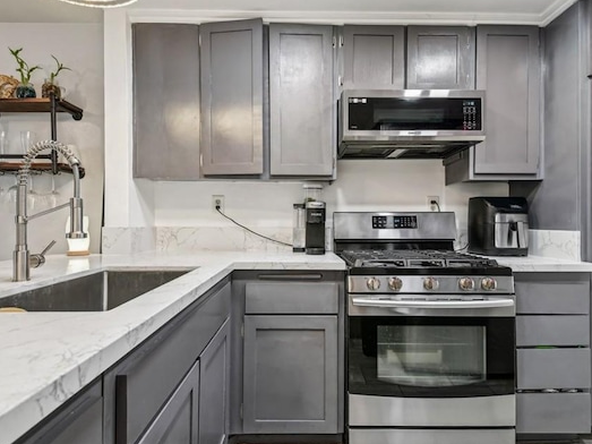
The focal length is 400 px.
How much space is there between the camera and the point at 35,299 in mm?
1231

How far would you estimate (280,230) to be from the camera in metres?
2.55

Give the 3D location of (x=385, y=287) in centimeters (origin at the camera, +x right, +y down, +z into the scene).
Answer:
(41, 30, 183)

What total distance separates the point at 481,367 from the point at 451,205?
1079 millimetres

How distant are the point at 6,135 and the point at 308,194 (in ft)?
6.15

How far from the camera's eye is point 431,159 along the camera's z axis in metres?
2.56

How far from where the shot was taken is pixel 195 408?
3.89 ft

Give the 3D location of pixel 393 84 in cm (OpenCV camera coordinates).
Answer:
(55, -78, 228)

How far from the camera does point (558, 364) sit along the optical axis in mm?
1910

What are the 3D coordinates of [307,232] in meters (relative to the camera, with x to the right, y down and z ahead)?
(0.07, 0.06, 2.31)

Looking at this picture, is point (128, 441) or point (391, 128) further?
point (391, 128)

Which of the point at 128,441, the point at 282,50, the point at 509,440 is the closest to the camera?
the point at 128,441

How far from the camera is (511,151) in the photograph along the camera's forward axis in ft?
7.42

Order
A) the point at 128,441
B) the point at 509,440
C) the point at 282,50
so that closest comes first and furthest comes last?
the point at 128,441, the point at 509,440, the point at 282,50

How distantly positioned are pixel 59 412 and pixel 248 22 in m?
2.20

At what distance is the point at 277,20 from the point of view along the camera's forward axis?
2.28 metres

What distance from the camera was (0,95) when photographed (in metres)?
2.30

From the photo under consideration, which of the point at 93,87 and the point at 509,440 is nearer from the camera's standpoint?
the point at 509,440

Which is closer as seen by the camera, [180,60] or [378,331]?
[378,331]

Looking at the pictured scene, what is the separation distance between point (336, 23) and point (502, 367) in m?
1.98

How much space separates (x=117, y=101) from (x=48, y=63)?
664 mm

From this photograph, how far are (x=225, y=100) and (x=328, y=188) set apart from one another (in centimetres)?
82

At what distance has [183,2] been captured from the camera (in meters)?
2.19
